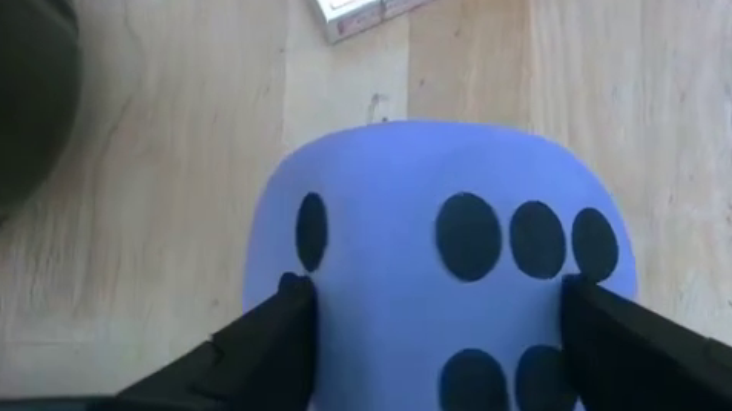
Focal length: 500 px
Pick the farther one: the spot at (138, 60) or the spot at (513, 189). The spot at (138, 60).
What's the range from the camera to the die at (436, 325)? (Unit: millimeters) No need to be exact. 86 mm.
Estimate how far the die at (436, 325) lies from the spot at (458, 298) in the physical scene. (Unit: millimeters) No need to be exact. 6 mm.
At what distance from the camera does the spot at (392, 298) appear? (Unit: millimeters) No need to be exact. 86 mm.
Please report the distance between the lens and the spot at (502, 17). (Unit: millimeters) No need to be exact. 157 mm.
